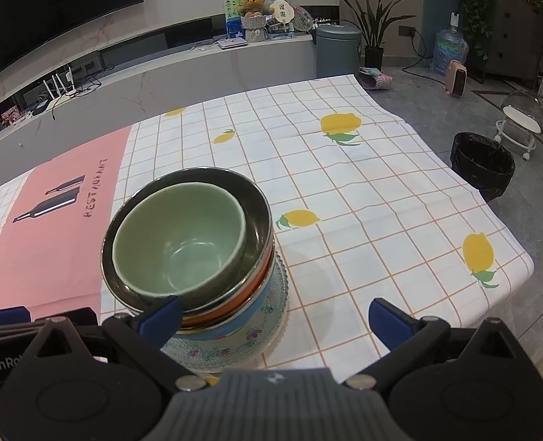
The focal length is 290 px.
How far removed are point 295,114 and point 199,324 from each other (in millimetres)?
450

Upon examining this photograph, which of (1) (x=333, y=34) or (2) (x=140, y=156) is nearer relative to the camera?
(2) (x=140, y=156)

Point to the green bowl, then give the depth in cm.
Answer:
[181, 240], 23.2 cm

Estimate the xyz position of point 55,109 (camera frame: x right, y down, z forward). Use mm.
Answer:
(-1181, -620, 1173)

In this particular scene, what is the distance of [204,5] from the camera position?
1282 mm

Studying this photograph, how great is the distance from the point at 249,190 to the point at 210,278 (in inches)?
3.00

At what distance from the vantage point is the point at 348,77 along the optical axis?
62.4 centimetres

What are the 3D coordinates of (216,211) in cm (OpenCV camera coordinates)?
(-4.2, -0.7, 22.0)

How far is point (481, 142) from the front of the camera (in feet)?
2.509

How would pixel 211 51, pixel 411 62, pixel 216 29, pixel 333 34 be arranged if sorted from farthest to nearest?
pixel 411 62, pixel 216 29, pixel 211 51, pixel 333 34

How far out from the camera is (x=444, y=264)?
28.4 cm

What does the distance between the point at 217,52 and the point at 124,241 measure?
1437mm

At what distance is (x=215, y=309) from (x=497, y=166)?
39.82 inches

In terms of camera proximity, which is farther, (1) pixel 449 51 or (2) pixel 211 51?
(1) pixel 449 51

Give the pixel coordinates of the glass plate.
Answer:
[243, 341]

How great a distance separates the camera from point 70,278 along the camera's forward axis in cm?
30.7

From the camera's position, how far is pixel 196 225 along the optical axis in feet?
0.757

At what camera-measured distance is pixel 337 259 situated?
0.990ft

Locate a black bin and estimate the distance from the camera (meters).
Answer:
(482,167), 0.648 meters

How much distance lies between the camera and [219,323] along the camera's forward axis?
0.565ft
